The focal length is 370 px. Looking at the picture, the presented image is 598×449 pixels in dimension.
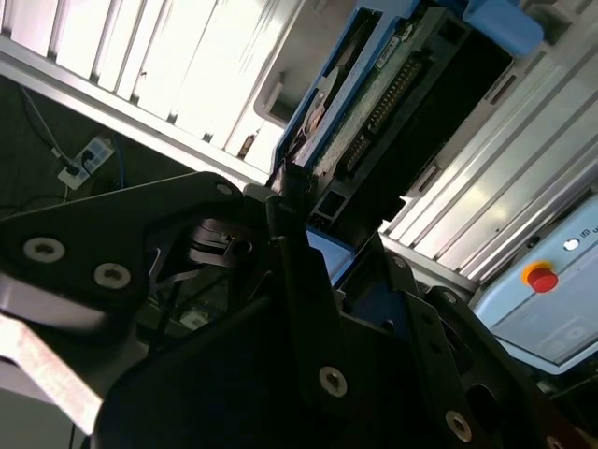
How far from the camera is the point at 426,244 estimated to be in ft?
1.540

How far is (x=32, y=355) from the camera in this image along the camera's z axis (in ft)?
0.216

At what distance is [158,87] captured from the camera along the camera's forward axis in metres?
0.366

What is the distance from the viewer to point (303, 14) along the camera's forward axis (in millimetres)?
327

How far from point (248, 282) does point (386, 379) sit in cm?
4.4

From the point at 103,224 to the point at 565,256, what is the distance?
500mm

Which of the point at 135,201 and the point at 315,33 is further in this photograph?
the point at 315,33

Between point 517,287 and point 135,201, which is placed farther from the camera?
point 517,287

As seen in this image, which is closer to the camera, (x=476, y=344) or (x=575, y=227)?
(x=476, y=344)

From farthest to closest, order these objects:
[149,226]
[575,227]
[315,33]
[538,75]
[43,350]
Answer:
[575,227], [538,75], [315,33], [149,226], [43,350]

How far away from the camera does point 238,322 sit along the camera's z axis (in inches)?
3.06

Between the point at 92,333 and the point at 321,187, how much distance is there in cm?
8.7

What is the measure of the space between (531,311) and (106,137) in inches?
50.52

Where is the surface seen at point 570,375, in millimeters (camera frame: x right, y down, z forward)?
(1321, 745, 1771)

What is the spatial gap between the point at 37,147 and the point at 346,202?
148.0 cm

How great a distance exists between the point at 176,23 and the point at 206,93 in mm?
65

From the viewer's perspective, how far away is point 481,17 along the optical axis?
3.78 inches

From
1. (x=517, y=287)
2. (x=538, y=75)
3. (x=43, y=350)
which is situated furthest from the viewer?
(x=517, y=287)

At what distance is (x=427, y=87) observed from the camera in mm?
111

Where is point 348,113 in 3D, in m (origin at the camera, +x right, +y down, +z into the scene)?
(0.019, -0.040, 0.138)

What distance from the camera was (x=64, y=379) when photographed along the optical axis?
63mm

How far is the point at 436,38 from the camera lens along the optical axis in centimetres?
10.5

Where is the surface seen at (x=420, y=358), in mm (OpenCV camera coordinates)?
(28, 31, 83)
